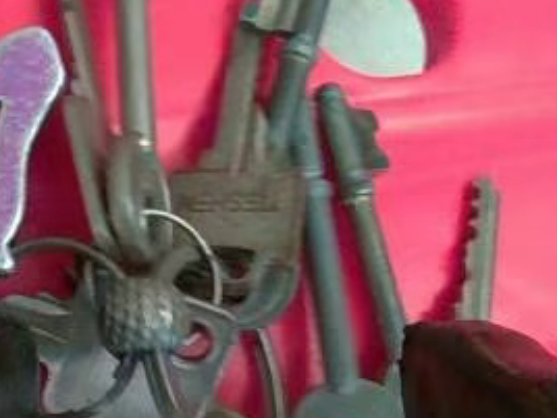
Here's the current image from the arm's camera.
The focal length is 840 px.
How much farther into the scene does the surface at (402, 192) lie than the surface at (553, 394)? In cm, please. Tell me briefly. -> The surface at (402, 192) sits 7.2 centimeters further back.
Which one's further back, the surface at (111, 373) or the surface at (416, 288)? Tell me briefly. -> The surface at (416, 288) is the farther one.
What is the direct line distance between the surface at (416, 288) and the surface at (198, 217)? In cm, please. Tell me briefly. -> Around 4.9 centimeters.
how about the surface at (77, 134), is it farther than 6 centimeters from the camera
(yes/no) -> Yes.
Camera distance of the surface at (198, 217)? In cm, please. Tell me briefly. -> Around 11.3 centimeters.
